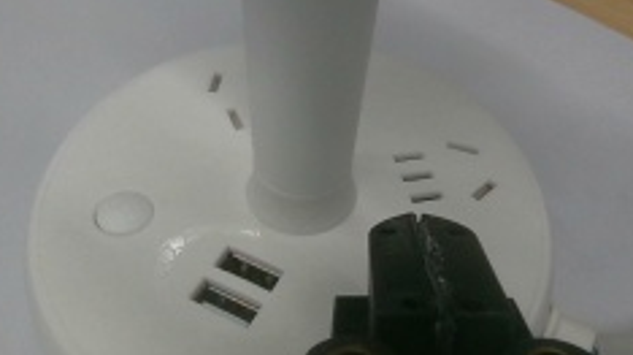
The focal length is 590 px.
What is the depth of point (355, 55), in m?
0.097
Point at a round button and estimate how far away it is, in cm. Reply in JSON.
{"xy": [123, 210], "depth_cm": 12.6}
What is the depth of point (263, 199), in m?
0.124
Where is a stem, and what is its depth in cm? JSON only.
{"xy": [312, 44], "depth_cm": 9.2}
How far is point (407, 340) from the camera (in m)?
0.077
